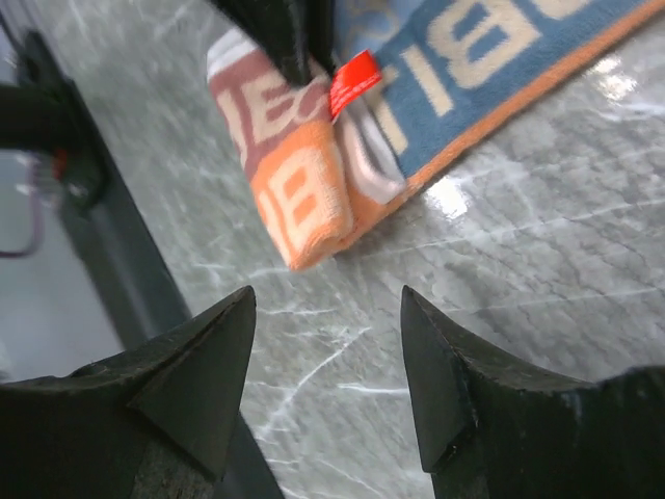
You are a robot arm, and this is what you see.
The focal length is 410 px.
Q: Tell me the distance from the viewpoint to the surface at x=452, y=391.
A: 7.7 centimeters
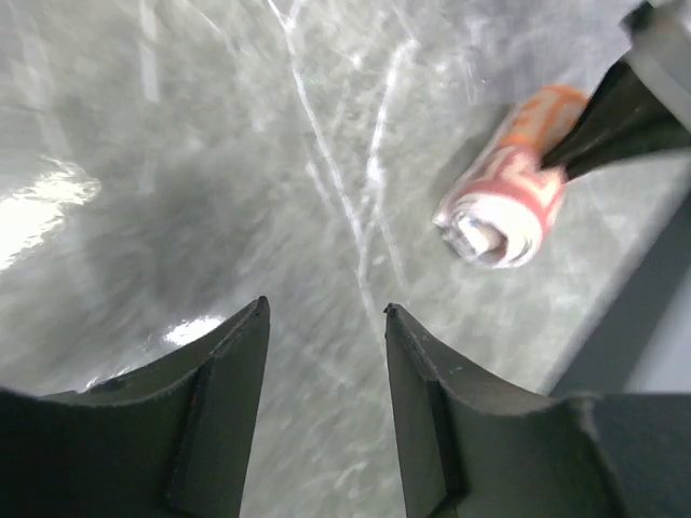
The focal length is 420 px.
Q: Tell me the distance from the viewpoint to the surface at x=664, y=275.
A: 48.0 centimeters
